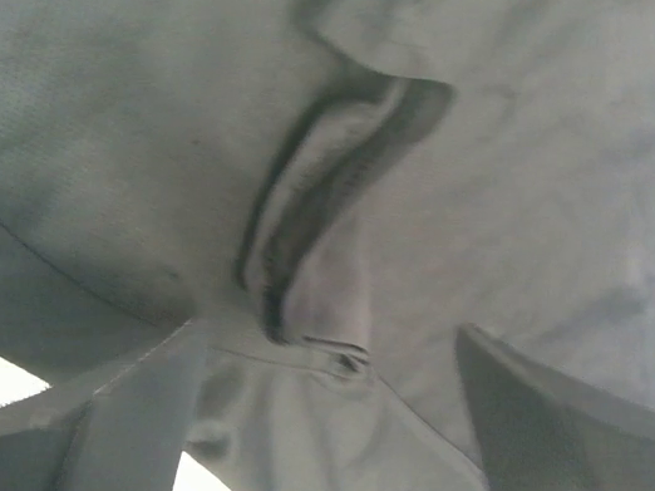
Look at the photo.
How far from the camera would you say the spot at pixel [201, 32] is? Measure in inches.

Approx. 6 in

What is the distance between the spot at pixel [412, 398] and the spot at pixel [621, 35], measured point to point? Measure in inches.

Approx. 8 in

Tell me the distance from the viewpoint to the spot at pixel [412, 398]. Measure in inches.

Approx. 10 in

Say the depth of the spot at pixel [621, 35]. Measure in inches.

Approx. 9 in

How far apart, point to point, are the spot at pixel [486, 371] and the spot at pixel [532, 450]? Measure in inches.

Approx. 1 in

What distance separates the spot at pixel [532, 450] from the camera? Measure in inches.

Approx. 3 in

what depth is the spot at pixel [486, 371] at
Measure in inches.

Approx. 4 in

I want to know how far the spot at pixel [185, 109] is from the camera. Measure in inches.

Approx. 6 in

